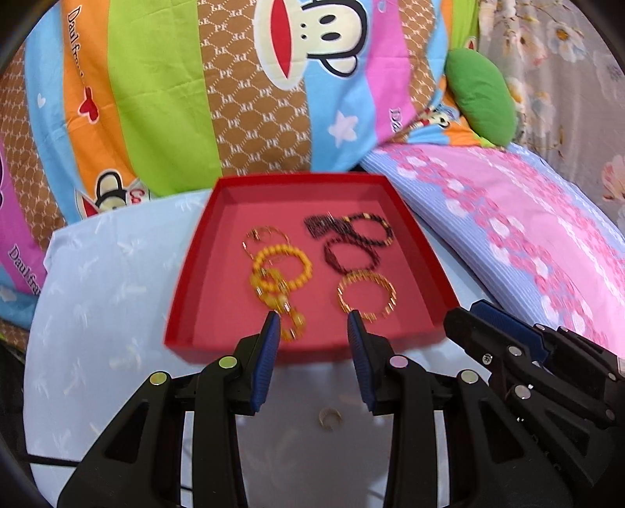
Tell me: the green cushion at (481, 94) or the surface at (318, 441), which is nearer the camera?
Measured from the camera, the closer of the green cushion at (481, 94) and the surface at (318, 441) is the surface at (318, 441).
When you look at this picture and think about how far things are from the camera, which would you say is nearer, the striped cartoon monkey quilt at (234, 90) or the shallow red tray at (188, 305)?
Between the shallow red tray at (188, 305) and the striped cartoon monkey quilt at (234, 90), the nearer to the camera turns out to be the shallow red tray.
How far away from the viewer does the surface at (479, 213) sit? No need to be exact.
From the lens, the surface at (479, 213) is about 11 inches away.
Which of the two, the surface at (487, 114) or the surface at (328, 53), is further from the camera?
Looking at the surface at (487, 114) and the surface at (328, 53), the one further back is the surface at (487, 114).
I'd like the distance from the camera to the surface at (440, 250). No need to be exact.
The z-distance from the camera to the surface at (440, 250) is 11 inches.
